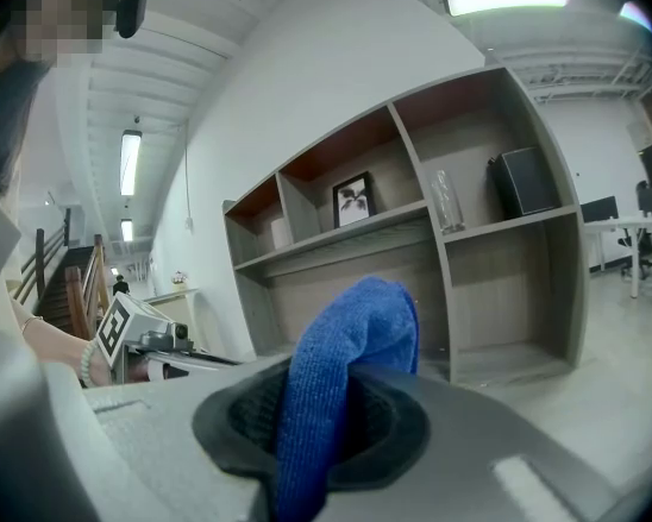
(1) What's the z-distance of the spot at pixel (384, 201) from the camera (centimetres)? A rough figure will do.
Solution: 44 cm
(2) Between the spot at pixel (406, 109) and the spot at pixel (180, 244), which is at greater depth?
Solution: The spot at pixel (180, 244)
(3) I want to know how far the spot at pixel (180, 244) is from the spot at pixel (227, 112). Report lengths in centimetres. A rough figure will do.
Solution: 142 cm
